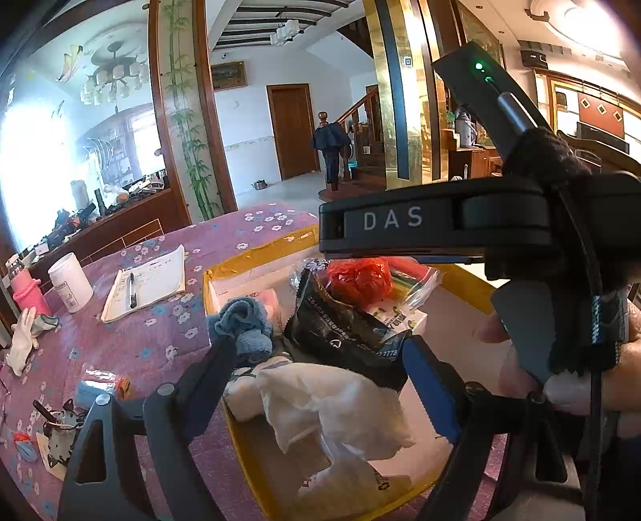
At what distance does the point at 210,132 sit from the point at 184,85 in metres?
0.324

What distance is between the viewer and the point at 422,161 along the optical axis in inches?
67.10

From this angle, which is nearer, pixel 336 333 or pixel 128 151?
pixel 336 333

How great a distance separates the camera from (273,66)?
136.88 inches

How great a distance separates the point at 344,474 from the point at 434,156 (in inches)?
85.95

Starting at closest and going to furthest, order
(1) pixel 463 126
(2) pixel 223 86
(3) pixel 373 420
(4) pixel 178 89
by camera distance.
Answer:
(3) pixel 373 420, (4) pixel 178 89, (1) pixel 463 126, (2) pixel 223 86

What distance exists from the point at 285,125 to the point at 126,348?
499.5cm

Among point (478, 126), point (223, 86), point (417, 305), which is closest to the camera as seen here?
point (417, 305)

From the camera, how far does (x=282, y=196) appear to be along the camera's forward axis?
362.1cm

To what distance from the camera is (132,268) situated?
1.445 feet

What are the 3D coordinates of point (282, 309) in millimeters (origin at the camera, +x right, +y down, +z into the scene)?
(-41, 43, 266)

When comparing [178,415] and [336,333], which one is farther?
[336,333]

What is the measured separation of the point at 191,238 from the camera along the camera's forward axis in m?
0.522

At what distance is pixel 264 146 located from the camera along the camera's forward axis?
4186 mm

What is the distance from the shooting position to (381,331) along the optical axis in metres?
0.175

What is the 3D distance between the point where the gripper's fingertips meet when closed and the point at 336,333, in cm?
4.9

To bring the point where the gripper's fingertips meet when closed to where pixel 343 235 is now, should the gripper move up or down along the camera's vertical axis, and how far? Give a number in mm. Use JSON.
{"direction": "up", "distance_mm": 47}

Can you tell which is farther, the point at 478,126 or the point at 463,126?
the point at 478,126

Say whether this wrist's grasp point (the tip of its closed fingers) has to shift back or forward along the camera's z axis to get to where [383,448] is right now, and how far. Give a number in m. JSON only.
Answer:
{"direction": "back", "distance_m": 0.038}

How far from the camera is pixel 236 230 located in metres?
0.529

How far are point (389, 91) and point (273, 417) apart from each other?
2240mm

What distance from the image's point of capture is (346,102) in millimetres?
4579

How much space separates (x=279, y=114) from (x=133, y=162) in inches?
158.81

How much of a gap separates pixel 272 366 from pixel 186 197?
1276 millimetres

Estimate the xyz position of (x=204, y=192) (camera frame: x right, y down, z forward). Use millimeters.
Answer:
(-627, -424, 1180)

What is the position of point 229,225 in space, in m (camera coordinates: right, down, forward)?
(-0.219, -0.108, 0.563)

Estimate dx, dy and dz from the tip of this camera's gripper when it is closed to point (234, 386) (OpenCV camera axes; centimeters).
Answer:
(-5.4, 3.9, 0.7)
